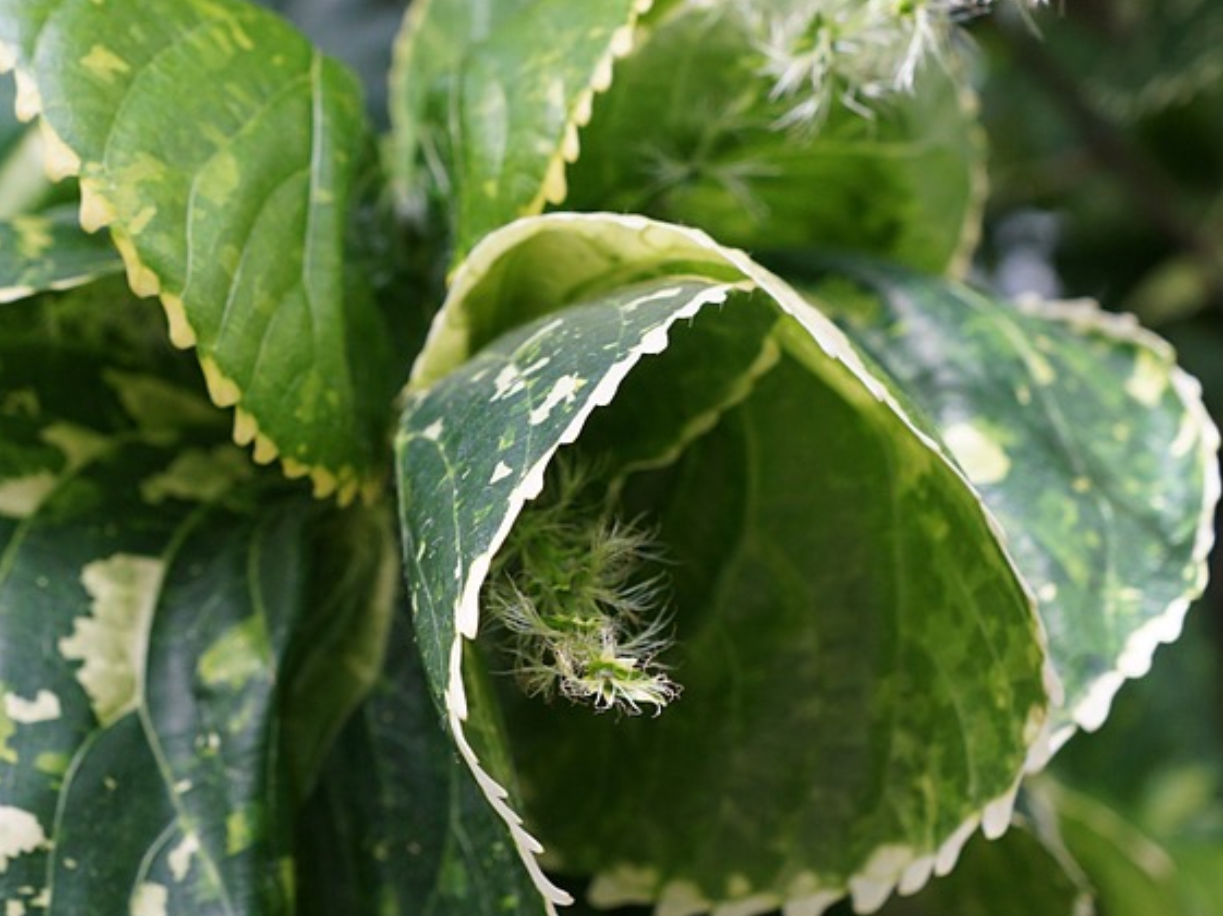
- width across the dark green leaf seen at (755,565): 8.3 cm.
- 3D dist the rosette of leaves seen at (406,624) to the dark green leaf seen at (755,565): 4.0 cm.
